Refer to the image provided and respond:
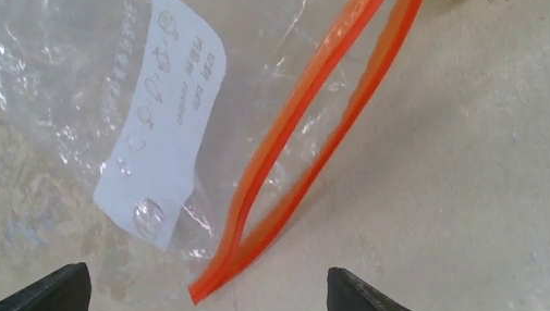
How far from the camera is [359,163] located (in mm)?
252

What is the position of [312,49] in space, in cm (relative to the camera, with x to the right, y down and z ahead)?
(1.9, -5.5, 25.6)

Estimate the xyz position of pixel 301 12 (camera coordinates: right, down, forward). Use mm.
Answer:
(13, -75, 256)

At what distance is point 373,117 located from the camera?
0.249 meters

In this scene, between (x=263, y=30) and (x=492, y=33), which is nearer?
(x=492, y=33)

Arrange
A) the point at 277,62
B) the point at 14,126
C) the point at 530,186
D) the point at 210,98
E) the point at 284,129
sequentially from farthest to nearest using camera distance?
1. the point at 14,126
2. the point at 277,62
3. the point at 530,186
4. the point at 210,98
5. the point at 284,129

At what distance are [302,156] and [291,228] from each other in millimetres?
42

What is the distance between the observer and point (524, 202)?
0.231 metres

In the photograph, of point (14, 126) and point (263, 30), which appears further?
point (14, 126)

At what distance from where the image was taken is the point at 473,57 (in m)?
0.234

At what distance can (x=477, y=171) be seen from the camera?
236 millimetres

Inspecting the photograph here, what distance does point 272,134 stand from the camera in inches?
7.45

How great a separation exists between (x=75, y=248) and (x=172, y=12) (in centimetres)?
18.8

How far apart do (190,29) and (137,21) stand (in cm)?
9.4

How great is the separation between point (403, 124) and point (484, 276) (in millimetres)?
85

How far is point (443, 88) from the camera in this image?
23.8cm

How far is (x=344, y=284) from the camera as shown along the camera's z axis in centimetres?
12.6

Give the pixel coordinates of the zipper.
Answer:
(313, 113)
